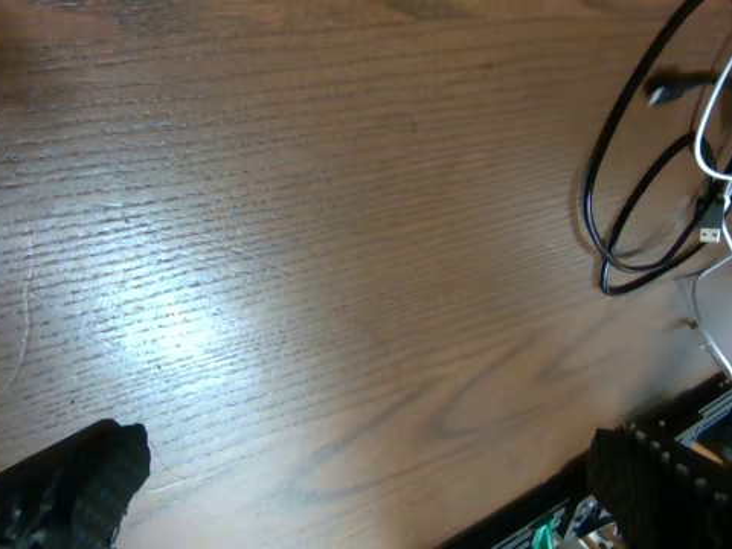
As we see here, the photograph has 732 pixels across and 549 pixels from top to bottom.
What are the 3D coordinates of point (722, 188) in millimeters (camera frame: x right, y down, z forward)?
(242, -58, 330)

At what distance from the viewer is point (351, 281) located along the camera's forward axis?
20.8 cm

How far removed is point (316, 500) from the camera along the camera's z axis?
274 mm

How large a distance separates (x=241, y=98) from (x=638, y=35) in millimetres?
187

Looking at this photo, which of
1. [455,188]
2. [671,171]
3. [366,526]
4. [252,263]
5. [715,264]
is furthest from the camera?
[715,264]

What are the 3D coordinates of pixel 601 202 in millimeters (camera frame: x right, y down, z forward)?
(131, -40, 274)

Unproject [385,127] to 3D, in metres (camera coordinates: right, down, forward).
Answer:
(0.007, -0.053, 0.180)

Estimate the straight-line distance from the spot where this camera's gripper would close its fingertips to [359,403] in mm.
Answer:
158

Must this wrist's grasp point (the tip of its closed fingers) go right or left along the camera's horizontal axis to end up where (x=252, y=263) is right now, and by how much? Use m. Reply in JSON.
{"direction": "left", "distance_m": 0.041}

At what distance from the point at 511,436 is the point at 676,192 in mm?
200

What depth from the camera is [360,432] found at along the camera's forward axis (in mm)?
263

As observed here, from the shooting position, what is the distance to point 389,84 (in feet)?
0.566

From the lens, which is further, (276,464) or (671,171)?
(671,171)

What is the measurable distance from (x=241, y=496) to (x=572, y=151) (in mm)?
232

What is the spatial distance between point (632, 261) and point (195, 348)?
0.281 metres

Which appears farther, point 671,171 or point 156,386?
point 671,171

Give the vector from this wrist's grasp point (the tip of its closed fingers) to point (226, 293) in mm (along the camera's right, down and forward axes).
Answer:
(-51, -27, 85)

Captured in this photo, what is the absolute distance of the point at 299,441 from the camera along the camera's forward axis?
0.792 feet

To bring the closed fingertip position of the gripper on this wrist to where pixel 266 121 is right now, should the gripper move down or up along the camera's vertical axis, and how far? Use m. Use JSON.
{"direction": "up", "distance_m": 0.082}

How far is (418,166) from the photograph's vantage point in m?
0.197

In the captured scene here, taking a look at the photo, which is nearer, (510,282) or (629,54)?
(629,54)

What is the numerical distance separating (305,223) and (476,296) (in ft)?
0.370

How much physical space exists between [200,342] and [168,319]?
16 mm

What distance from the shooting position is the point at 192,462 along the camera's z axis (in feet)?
0.698

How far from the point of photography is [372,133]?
7.03 inches

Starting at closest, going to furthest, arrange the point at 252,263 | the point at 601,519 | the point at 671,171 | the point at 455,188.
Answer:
the point at 252,263 < the point at 455,188 < the point at 671,171 < the point at 601,519

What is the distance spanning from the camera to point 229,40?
0.460 feet
